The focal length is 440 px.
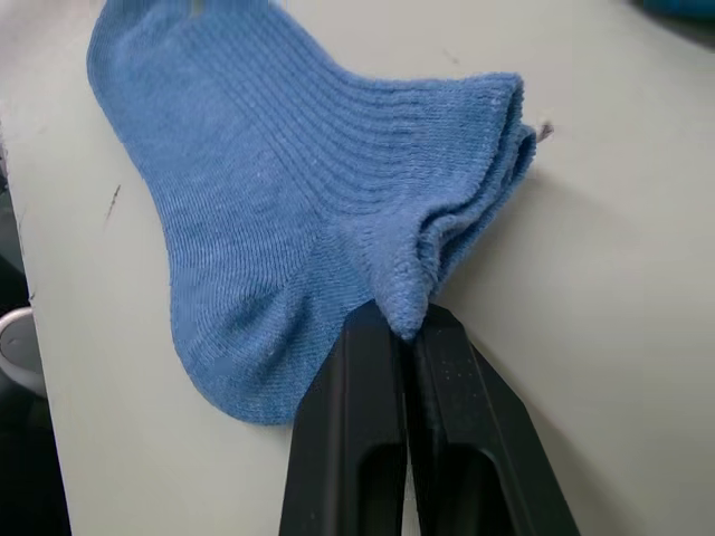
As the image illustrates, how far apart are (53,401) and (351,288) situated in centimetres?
10.5

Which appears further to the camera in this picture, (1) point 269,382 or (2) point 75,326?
(2) point 75,326

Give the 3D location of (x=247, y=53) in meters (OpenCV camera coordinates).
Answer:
(-0.040, -0.081, 0.161)

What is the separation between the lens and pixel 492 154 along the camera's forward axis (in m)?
0.09

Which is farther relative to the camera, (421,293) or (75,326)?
(75,326)

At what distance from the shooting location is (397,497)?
2.39 inches

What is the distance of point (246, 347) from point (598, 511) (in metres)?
0.08

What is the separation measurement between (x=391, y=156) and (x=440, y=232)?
0.03 metres

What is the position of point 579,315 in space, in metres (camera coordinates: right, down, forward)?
(0.048, 0.010, 0.092)

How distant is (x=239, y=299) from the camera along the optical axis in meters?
0.11

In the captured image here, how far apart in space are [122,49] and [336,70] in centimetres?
11.9

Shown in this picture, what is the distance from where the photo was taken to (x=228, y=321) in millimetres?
108

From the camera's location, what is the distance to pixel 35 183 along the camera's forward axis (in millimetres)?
190

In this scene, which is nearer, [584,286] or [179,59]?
[584,286]

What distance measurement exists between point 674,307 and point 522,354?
32 mm

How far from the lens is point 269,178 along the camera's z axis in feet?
0.43

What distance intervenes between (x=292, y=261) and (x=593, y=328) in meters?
0.07

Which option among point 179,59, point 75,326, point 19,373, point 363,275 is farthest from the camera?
point 19,373

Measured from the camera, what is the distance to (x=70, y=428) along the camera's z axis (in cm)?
12.9

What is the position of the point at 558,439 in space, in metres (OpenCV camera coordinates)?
(0.040, 0.033, 0.085)

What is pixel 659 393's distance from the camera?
8.3 cm

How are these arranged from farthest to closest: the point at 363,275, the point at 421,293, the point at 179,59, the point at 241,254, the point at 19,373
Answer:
the point at 19,373 → the point at 179,59 → the point at 241,254 → the point at 363,275 → the point at 421,293

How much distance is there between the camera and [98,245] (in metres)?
0.16
